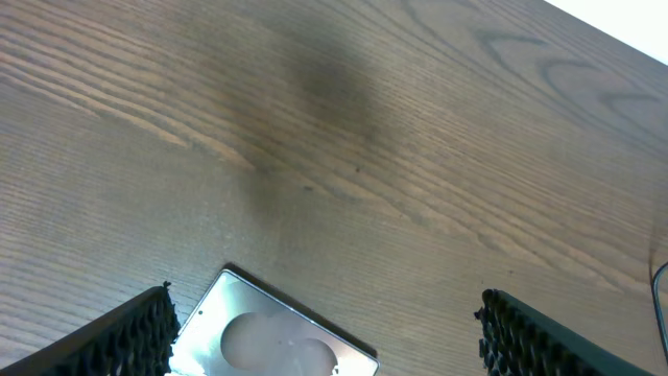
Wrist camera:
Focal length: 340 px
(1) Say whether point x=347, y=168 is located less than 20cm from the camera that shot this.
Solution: No
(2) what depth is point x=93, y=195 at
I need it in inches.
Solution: 10.7
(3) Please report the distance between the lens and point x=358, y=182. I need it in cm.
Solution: 33.7
